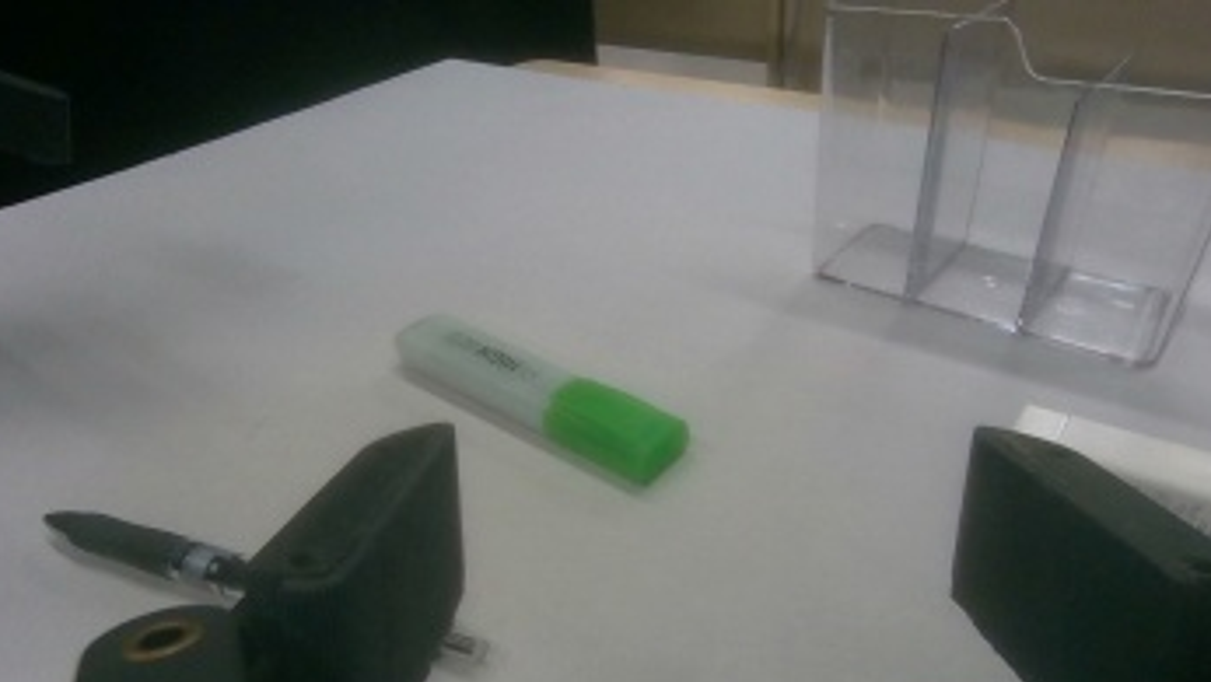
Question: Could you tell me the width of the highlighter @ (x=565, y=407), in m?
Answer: 0.023 m

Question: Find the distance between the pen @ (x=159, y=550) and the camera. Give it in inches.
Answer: 8.2 in

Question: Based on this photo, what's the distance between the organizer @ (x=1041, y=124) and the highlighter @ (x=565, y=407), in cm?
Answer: 17.2 cm

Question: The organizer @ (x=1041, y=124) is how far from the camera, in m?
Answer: 0.234 m

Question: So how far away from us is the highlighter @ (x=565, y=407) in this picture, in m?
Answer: 0.236 m

